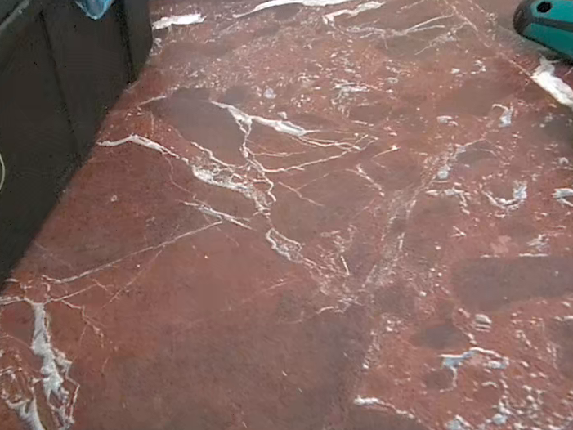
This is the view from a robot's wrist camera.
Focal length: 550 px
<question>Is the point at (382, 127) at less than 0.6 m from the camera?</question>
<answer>yes</answer>
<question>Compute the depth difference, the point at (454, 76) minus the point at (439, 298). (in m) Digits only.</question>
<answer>0.089</answer>
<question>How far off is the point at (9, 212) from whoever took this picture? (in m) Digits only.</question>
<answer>0.206</answer>
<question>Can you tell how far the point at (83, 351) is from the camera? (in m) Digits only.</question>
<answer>0.202</answer>
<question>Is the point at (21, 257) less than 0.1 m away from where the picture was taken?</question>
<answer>no</answer>
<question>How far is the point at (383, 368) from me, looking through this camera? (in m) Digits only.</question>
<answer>0.205</answer>
